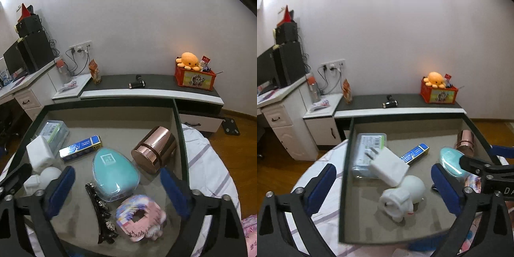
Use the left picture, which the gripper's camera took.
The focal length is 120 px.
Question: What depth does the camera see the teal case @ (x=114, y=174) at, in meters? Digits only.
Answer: 0.140

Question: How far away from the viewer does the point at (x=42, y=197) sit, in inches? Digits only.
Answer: 2.2

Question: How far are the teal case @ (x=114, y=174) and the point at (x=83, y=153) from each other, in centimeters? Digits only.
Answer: 8.8

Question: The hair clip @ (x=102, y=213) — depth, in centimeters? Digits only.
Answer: 13.1

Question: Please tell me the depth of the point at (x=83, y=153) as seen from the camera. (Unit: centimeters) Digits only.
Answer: 20.1

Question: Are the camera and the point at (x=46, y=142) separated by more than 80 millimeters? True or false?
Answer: true

